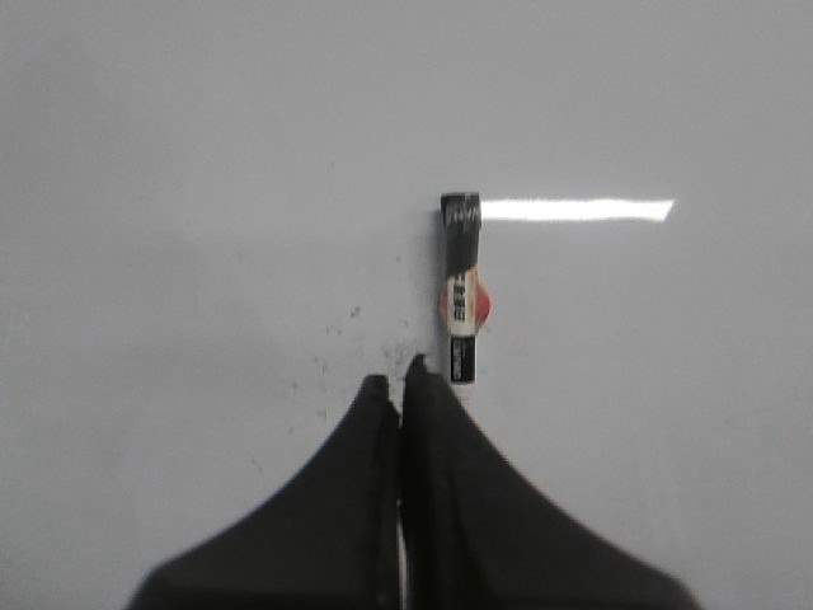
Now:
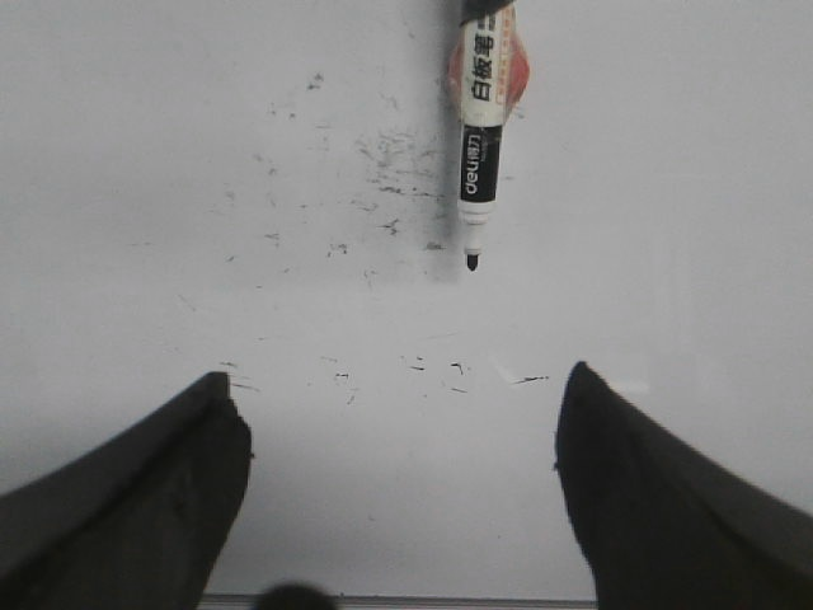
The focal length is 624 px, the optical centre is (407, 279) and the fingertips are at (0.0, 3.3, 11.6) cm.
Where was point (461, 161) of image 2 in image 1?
[450, 358]
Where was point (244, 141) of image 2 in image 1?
[308, 350]
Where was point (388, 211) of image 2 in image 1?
[402, 393]
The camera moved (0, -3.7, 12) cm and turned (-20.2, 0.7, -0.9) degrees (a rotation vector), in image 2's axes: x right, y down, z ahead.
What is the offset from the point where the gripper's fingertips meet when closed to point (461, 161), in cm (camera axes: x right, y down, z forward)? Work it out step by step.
Same point in image 1: (450, 358)
Lens distortion: small
With the camera's turn undone = (450, 358) rotated by (20.2, -0.7, 0.9) degrees = (443, 136)
Disparity in y = 136 - 161 = -25 px
Pixels from centre = 136 - 279 = -143 px
Depth = (focal length * move down - pixels from centre * move ahead) / disparity = (624 * (-3.7) - (-143) * 12) / (-25) = (-2308.8 - (-1716)) / (-25) = -592.8 / (-25) = 23.7 cm
Right of the camera = (x - centre x) * depth / focal length = (461 - 407) * 23.7 / 624 = 2.1 cm
Down from the camera = (y - centre y) * depth / focal length = (161 - 279) * 23.7 / 624 = -4.5 cm
From the fingertips = (right, down, depth) - fingertips = (2.1, -4.5, 23.7) - (0.0, 3.3, 11.6) = (2.1, -7.8, 12.1) cm
Is that point where the fingertips would close? no
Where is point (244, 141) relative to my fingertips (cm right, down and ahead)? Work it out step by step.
Same point in image 1: (308, 350)
Lens distortion: small
With the camera's turn undone = (308, 350) rotated by (20.2, -0.7, 0.9) degrees = (298, 125)
Disparity in x = 298 - 244 = 54 px
Pixels from centre = 298 - 407 = -109 px
Depth = (focal length * move right - pixels from centre * move ahead) / disparity = (624 * 0 - (-109) * 12) / 54 = (0 - (-1308)) / 54 = 1308 / 54 = 24.2 cm
Right of the camera = (x - centre x) * depth / focal length = (244 - 407) * 24.2 / 624 = -6.3 cm
Down from the camera = (y - centre y) * depth / focal length = (141 - 279) * 24.2 / 624 = -5.4 cm
From the fingertips = (right, down, depth) - fingertips = (-6.3, -5.4, 24.2) - (0.0, 3.3, 11.6) = (-6.3, -8.7, 12.6) cm
Is that point where the fingertips would close? no
